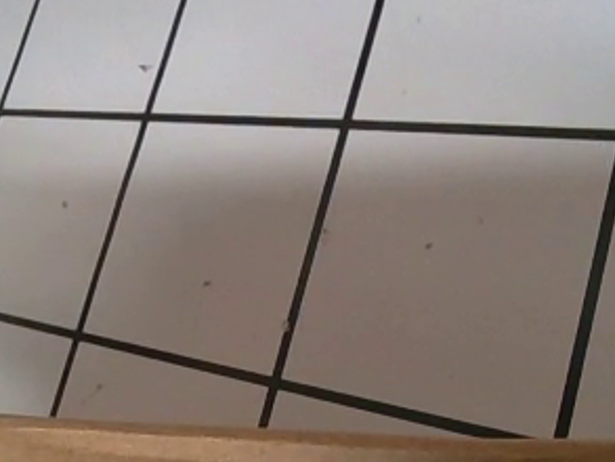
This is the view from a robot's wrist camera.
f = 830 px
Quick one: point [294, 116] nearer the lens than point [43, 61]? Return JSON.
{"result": true}
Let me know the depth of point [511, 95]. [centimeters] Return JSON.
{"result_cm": 28.9}
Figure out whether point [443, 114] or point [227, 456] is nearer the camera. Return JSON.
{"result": "point [227, 456]"}
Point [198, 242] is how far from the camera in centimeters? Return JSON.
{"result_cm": 33.0}
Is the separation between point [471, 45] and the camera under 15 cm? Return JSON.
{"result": false}
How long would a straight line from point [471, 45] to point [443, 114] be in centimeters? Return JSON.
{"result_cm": 2.7}
